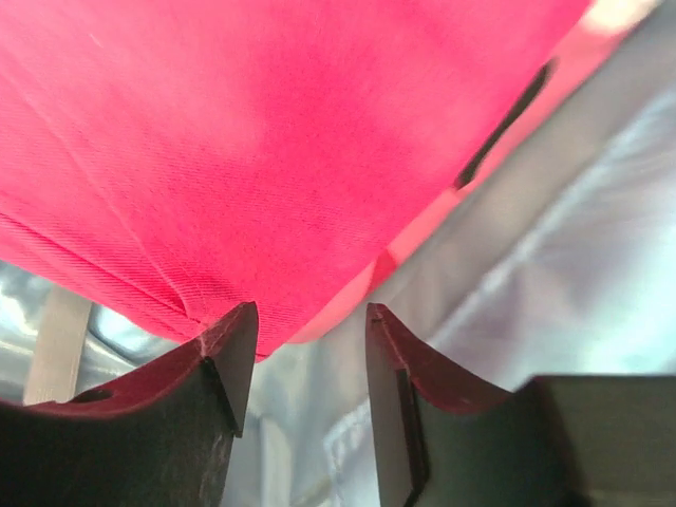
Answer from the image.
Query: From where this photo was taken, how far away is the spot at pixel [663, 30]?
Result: 203mm.
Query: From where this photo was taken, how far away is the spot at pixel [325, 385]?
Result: 285mm.
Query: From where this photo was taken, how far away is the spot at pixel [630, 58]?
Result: 211mm.
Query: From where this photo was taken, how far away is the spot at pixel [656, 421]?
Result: 32mm.
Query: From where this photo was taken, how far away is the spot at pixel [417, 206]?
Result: 189mm.
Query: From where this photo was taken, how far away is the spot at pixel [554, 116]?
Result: 225mm.
